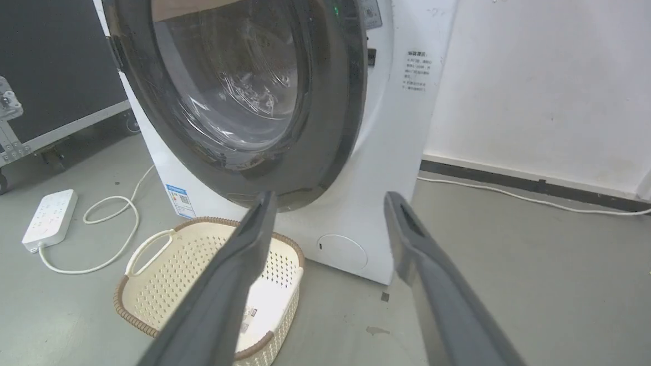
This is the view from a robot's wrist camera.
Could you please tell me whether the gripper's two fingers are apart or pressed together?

They are apart.

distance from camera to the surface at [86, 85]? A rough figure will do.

983 mm

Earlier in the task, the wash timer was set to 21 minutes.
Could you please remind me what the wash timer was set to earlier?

21 minutes

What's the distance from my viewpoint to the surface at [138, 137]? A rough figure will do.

1238 mm

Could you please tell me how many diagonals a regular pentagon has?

Five diagonals

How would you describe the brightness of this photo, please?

Bright, with a slightly washed-out look.

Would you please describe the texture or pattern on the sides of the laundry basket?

The basket's sides are covered in rows of small holes.

